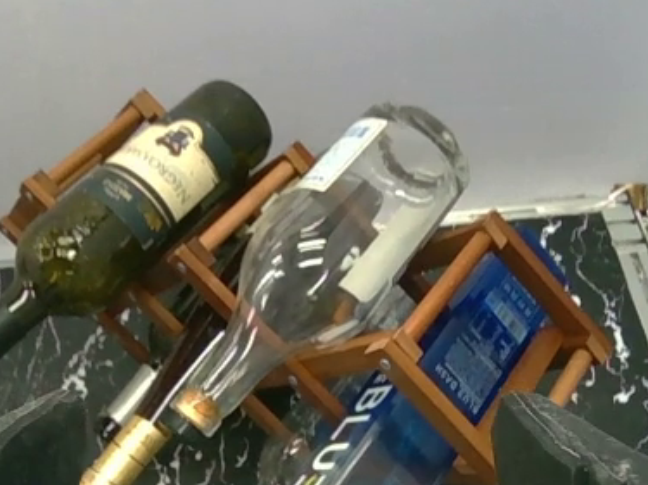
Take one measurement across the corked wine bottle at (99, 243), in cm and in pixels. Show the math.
Physical size ~ 7.1 cm
Edges: (61, 198), (131, 281)
Size in the image = sqrt((131 - 61)**2 + (281 - 198)**2) = 109 px
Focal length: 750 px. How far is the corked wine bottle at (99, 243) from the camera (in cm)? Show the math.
Distance from the camera = focal length * physical size / size in the image = 750 * 7.1 / 109 = 48.9 cm
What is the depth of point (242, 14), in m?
0.656
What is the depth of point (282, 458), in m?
0.544
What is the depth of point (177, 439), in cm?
66.8
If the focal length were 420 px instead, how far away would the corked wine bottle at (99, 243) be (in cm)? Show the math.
Distance from the camera = focal length * physical size / size in the image = 420 * 7.1 / 109 = 27.4 cm
